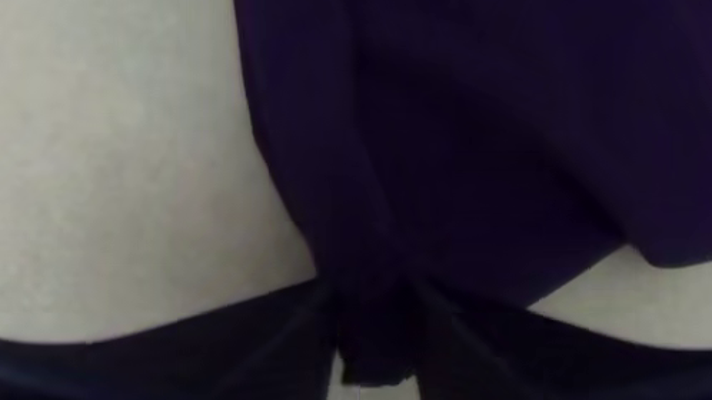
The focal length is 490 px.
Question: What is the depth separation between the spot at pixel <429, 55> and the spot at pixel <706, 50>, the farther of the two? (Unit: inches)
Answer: 1.1

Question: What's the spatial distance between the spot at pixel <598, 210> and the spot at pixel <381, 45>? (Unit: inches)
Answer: 3.4

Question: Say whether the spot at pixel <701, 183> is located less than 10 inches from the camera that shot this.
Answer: Yep

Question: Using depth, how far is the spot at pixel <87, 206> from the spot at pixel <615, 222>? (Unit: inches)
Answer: 6.2

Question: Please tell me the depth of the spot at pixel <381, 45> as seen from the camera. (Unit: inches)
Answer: 4.8

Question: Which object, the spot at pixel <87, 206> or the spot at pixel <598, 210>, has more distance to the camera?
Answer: spot at pixel <598, 210>

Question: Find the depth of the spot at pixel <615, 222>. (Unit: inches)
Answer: 5.7

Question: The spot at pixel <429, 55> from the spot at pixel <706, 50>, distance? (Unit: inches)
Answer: 4.9

